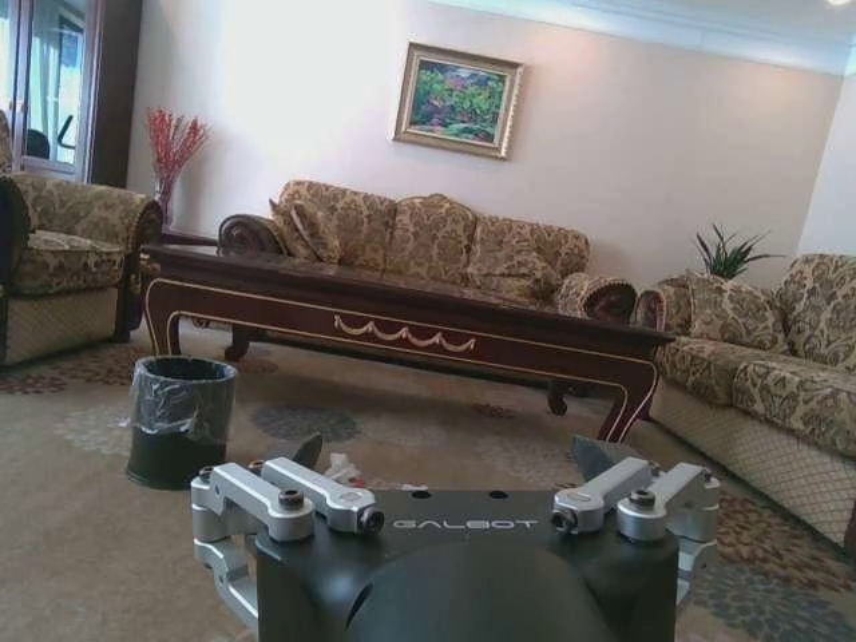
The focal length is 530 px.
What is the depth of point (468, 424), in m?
2.06
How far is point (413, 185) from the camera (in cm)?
364.2
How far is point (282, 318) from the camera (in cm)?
167.1
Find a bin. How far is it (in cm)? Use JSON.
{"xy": [182, 395], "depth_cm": 116.0}
